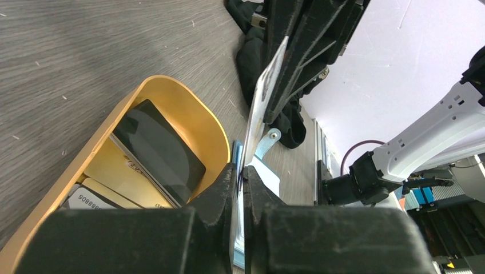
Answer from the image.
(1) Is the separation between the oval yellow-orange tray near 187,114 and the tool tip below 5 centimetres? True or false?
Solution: False
